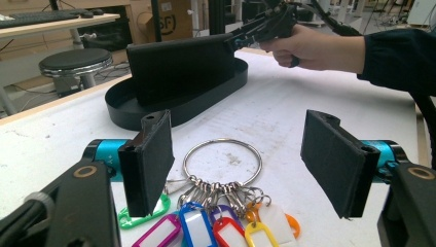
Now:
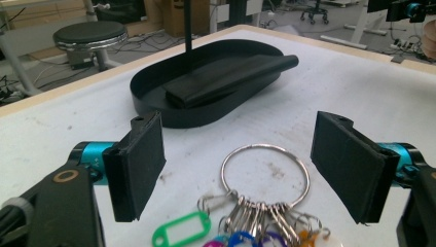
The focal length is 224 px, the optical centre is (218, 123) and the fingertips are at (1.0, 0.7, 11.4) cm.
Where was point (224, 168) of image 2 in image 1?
[187, 160]
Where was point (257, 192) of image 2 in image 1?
[215, 177]
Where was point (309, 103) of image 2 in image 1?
[269, 104]
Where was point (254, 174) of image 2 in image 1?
[213, 163]
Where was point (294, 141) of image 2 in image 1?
[252, 135]
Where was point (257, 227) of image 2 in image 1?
[207, 199]
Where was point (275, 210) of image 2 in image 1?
[227, 188]
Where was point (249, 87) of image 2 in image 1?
[216, 94]
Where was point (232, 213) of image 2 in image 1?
[188, 191]
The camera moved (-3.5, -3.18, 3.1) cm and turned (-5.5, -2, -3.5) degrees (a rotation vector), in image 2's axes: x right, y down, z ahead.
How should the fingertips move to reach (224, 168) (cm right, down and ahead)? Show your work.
In image 1: (187, 160)
Lens distortion: small
Corrected for the turn = (187, 160) rotated by (5.5, 2, 3.5) degrees = (194, 136)
Parallax in y = 136 − 168 = -32 px
Pixels from centre = 136 − 123 = 13 px
Depth = (focal length × move down − pixels from centre × move ahead) ÷ parallax = (224 × (-3.18) − 13 × 3.1) ÷ (-32) = (-712.32 − 40.3) ÷ (-32) = -752.62 ÷ (-32) = 23.5 cm
Right of the camera = (x − centre x) × depth ÷ focal length = (224 − 218) × 23.5 ÷ 224 = 0.6 cm
Down from the camera = (y − centre y) × depth ÷ focal length = (168 − 123) × 23.5 ÷ 224 = 4.7 cm
From the fingertips = (right, down, depth) − fingertips = (0.6, 4.7, 23.5) − (1.0, 0.7, 11.4) = (-0.4, 4.0, 12.1) cm
Would closing now pinch that exact spot? no
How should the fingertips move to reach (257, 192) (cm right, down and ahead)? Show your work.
In image 1: (215, 177)
Lens distortion: small
Corrected for the turn = (215, 177) rotated by (5.5, 2, 3.5) degrees = (220, 155)
Parallax in x = 220 − 257 = -37 px
Pixels from centre = 220 − 218 = 2 px
Depth = (focal length × move right − pixels from centre × move ahead) ÷ parallax = (224 × (-3.5) − 2 × 3.1) ÷ (-37) = (-784 − 6.2) ÷ (-37) = -790.2 ÷ (-37) = 21.4 cm
Right of the camera = (x − centre x) × depth ÷ focal length = (257 − 218) × 21.4 ÷ 224 = 3.7 cm
Down from the camera = (y − centre y) × depth ÷ focal length = (192 − 123) × 21.4 ÷ 224 = 6.6 cm
From the fingertips = (right, down, depth) − fingertips = (3.7, 6.6, 21.4) − (1.0, 0.7, 11.4) = (2.7, 5.9, 10.0) cm
Would closing now pinch that exact spot? no
